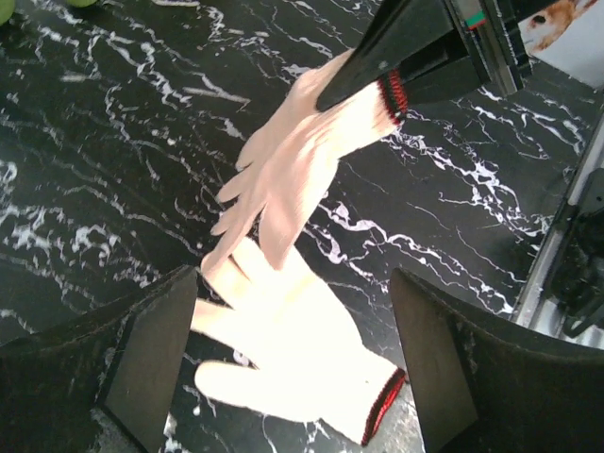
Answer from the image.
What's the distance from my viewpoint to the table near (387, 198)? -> 40.8 cm
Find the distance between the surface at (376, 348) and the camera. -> 34.3 cm
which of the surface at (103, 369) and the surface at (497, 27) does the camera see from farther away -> the surface at (497, 27)
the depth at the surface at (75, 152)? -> 39.1 cm
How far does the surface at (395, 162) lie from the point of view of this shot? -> 42.9 cm
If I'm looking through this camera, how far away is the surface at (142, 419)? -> 9.8 cm
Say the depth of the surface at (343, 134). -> 19.9 cm
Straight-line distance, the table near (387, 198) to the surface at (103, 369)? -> 36.5 cm
